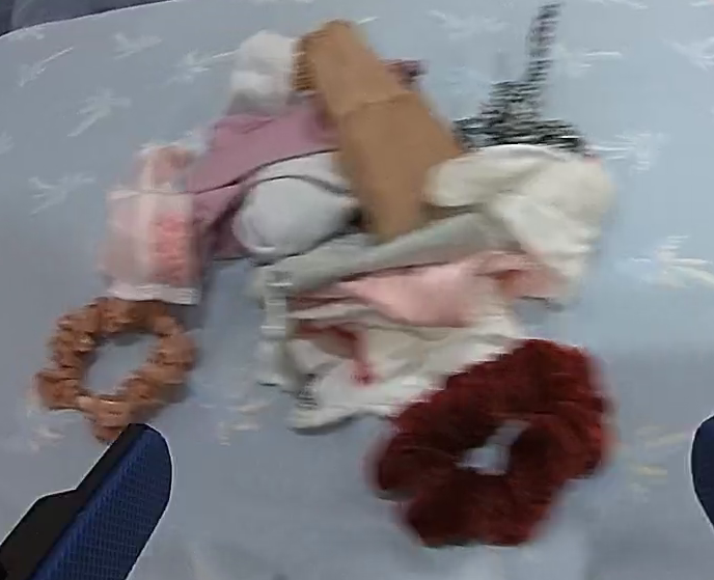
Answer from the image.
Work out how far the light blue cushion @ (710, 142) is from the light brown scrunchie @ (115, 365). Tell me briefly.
From the light blue cushion @ (710, 142) to the light brown scrunchie @ (115, 365) it is 331 millimeters.
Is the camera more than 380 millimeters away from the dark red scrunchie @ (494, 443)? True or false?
false
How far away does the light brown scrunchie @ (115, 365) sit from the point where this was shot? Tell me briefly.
Relative to the camera, the light brown scrunchie @ (115, 365) sits at a depth of 275 millimeters.
